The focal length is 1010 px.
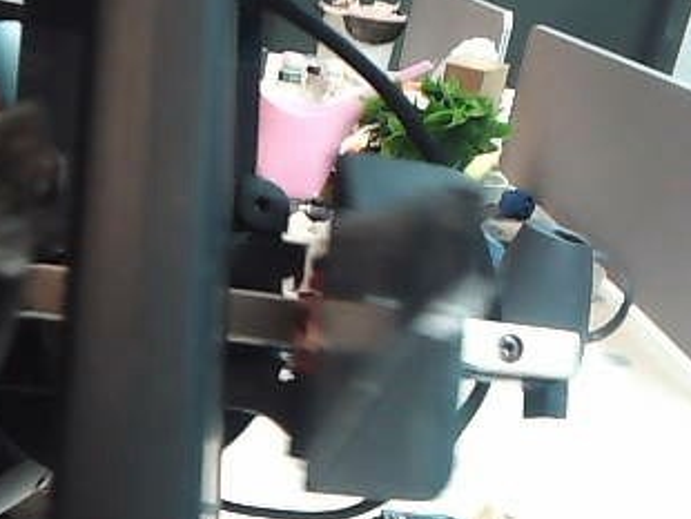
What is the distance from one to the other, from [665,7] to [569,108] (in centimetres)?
324.0

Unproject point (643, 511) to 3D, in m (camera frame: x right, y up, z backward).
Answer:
(0.290, -0.247, -1.021)

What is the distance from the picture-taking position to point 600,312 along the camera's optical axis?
1532mm

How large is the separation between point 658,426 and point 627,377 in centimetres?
13.5

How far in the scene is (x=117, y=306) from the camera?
0.067 m

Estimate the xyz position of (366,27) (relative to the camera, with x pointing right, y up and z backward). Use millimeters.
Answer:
(56, 641, -2856)

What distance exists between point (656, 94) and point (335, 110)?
1.607 feet

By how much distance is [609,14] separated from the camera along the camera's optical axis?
491.0cm

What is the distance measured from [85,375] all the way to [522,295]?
125.8 centimetres

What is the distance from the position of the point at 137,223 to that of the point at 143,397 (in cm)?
1.2

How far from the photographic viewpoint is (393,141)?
161.2 centimetres

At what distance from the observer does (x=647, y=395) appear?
130.1 centimetres

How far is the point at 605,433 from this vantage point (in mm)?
1175

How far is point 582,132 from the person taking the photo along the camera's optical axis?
6.044 ft

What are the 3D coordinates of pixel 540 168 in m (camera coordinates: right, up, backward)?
(0.375, 0.176, -2.024)

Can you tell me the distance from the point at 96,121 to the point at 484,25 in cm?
259.5

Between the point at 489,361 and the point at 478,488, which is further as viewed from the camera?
the point at 478,488

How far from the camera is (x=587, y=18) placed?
16.175 ft

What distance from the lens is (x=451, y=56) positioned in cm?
235.0
